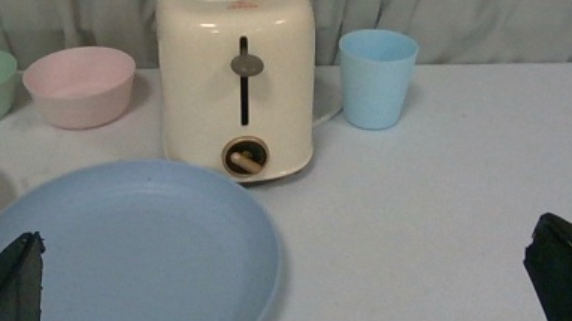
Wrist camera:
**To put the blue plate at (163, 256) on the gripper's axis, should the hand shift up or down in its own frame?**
down

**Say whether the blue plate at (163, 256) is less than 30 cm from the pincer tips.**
no

